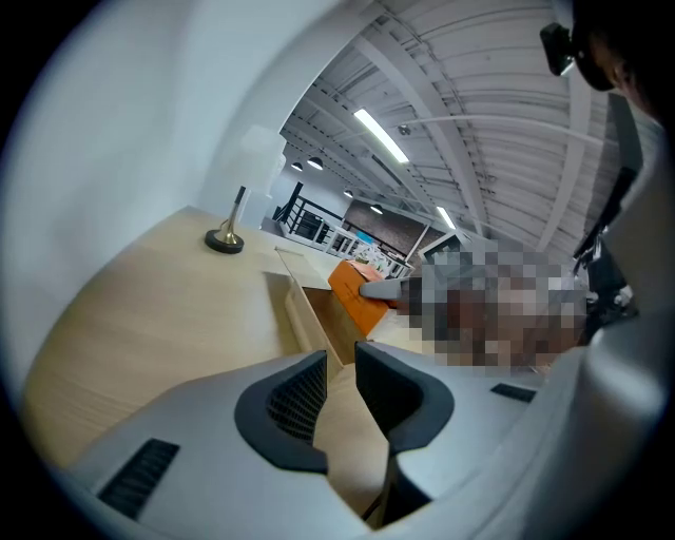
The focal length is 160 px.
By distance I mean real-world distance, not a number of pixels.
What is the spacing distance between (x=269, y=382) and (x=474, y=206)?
383.7 cm

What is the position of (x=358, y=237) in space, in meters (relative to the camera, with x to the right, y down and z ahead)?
(0.403, -0.627, 3.315)

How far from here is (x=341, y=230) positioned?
9.867 ft

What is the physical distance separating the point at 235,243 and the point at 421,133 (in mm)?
3018

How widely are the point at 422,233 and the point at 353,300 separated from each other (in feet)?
16.40

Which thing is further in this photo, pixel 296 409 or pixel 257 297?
pixel 257 297

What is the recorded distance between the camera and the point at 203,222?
49.9cm

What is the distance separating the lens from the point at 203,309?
23.7 cm

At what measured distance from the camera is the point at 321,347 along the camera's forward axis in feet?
0.79

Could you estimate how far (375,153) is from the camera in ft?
9.74

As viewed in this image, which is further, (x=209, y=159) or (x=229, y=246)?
(x=209, y=159)

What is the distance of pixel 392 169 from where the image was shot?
128.67 inches

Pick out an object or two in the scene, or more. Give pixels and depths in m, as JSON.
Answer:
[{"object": "container", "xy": [305, 317], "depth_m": 0.293}, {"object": "tissue pack", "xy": [357, 296], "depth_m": 0.282}]

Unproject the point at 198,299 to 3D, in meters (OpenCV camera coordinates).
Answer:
(-0.274, 0.062, 0.249)

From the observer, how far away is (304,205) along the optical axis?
324.3 cm

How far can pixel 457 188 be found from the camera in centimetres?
268.4

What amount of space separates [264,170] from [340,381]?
530mm

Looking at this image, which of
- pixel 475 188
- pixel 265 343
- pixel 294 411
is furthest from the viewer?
pixel 475 188
